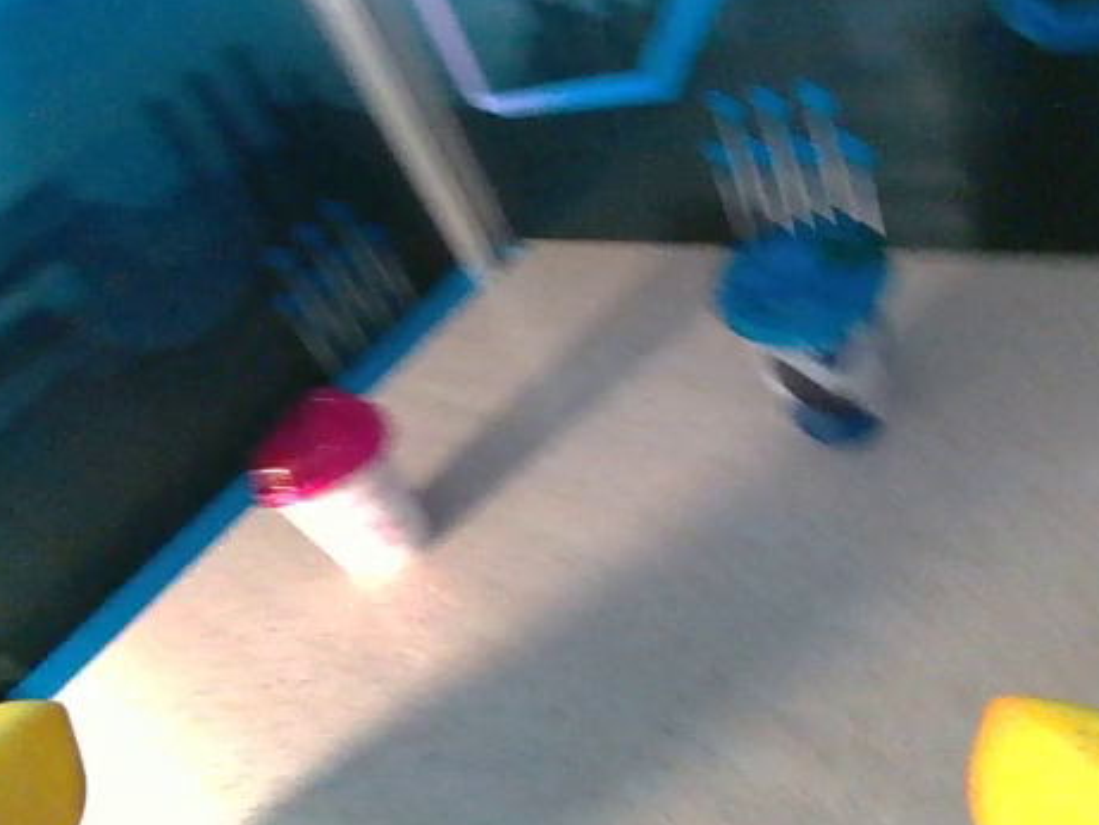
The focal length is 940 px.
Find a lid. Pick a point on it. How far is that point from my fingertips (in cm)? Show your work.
Where the fingertips would meet: at (522, 749), depth ≈ 9.3 cm
Lid: at (332, 430), depth ≈ 60.4 cm
Forward = object depth − fingertip depth = 60.4 − 9.3 = 51.1 cm
Right of the fingertips ≈ -11.5 cm
Down from the fingertips ≈ -1.7 cm
Total distance = √(forward² + right² + down²) = √(51.1² + (-11.5)² + (-1.7)²) = 52.4 cm
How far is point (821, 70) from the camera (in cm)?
61.2
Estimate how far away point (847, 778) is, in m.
0.40
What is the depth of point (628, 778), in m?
0.44
